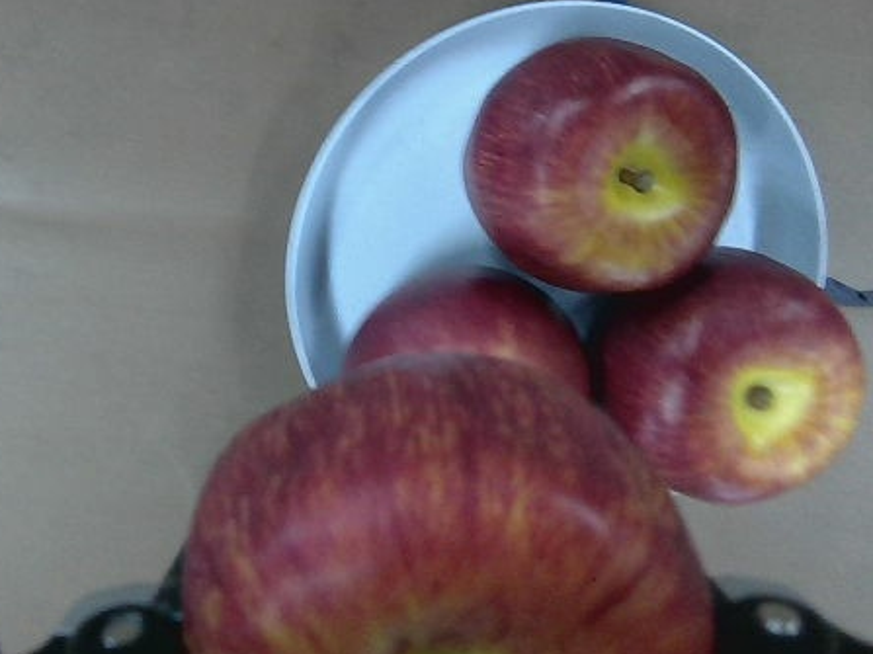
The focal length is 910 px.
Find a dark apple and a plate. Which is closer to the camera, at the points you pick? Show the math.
Dark apple: at (600, 163), depth ≈ 24.6 cm
Plate: at (381, 211), depth ≈ 30.9 cm
Depths: 24.6 < 30.9
Answer: dark apple
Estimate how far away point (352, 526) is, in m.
0.11
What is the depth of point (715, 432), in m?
0.26
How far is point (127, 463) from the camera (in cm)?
32.9
